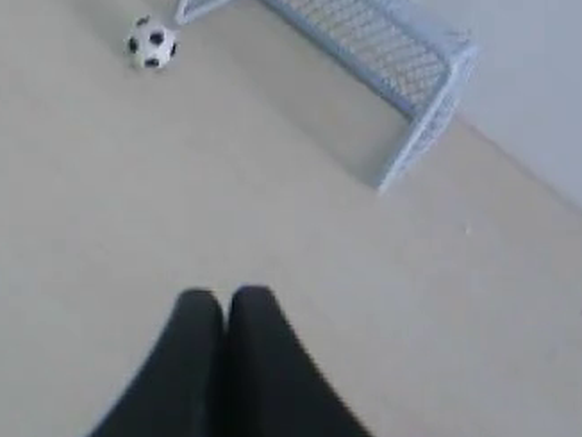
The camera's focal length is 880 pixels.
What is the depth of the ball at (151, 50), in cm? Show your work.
Real size ≈ 3.4 cm
Edge pixels: (151, 20), (151, 68)
Size in pixels = 68 − 20 = 48 px
Depth = focal length × real size ÷ size in pixels = 880 × 3.4 ÷ 48 = 62.3 cm
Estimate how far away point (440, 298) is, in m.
0.56
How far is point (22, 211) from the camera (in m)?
0.51
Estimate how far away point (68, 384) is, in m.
0.45
